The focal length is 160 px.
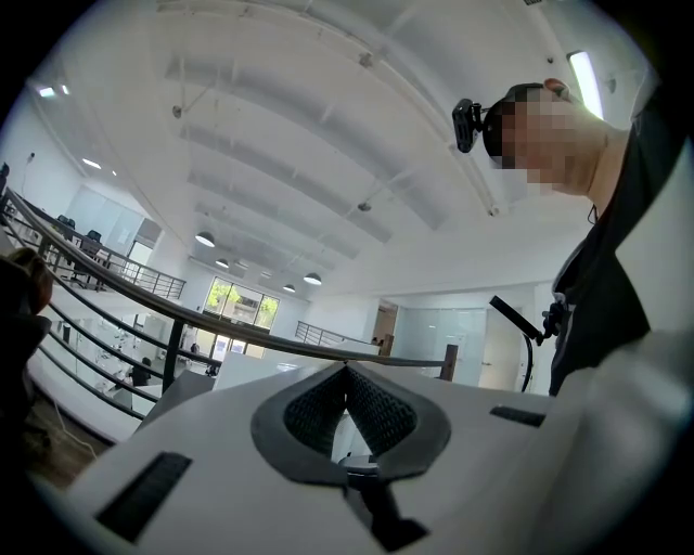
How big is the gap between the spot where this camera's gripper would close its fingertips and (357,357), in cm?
129.3

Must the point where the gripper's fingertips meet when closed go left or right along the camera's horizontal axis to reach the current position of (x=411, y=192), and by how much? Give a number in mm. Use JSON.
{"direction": "right", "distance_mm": 1192}

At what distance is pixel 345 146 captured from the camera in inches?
83.49

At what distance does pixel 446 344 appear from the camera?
13.118ft

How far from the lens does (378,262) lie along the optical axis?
4452 millimetres

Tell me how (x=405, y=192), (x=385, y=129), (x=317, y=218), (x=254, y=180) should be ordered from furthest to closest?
(x=317, y=218) → (x=254, y=180) → (x=405, y=192) → (x=385, y=129)

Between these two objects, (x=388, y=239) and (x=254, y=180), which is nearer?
(x=254, y=180)

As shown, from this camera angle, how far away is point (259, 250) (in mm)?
6288

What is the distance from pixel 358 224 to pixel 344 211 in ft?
1.546

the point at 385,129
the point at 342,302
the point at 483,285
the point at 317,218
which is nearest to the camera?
the point at 385,129

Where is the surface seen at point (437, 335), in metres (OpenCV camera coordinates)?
(2.645, 1.662, 4.284)

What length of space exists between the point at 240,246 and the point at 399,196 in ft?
20.772

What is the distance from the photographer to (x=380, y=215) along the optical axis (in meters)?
3.680

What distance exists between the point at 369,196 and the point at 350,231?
7.089ft

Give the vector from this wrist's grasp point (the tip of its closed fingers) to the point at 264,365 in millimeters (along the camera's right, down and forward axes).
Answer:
(-275, 230, 352)

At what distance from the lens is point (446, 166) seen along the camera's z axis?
1.996 meters

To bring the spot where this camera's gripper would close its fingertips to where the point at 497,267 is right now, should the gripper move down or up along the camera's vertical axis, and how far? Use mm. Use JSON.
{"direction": "up", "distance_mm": 235}

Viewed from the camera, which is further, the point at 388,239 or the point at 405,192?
the point at 388,239

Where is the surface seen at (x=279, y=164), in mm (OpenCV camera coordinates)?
(-1395, -2375, 2856)

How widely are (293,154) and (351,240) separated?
9.547 ft

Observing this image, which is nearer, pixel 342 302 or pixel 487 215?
pixel 487 215

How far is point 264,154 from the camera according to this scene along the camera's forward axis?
8.668ft

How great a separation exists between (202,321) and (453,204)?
12.464 ft

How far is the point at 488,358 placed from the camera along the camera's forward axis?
3006 millimetres

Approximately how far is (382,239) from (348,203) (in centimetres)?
134.2

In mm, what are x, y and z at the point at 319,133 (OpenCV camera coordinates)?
(-400, -2127, 1928)

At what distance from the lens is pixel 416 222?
3.530 m
